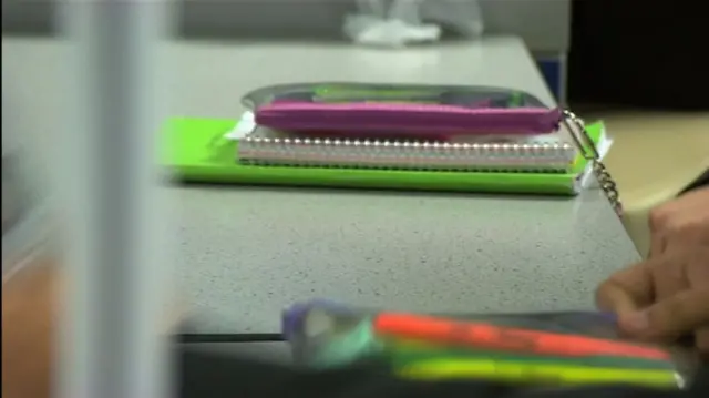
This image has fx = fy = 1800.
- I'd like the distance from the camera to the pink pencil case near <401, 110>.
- Around 116.5 centimetres
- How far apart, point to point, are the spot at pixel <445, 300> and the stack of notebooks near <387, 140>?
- Around 22.6 centimetres
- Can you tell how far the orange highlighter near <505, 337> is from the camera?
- Around 80.6 centimetres
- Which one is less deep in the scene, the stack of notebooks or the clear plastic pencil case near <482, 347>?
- The clear plastic pencil case
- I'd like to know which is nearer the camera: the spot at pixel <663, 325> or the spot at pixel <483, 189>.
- The spot at pixel <663, 325>
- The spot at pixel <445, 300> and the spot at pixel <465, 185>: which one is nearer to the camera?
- The spot at pixel <445, 300>
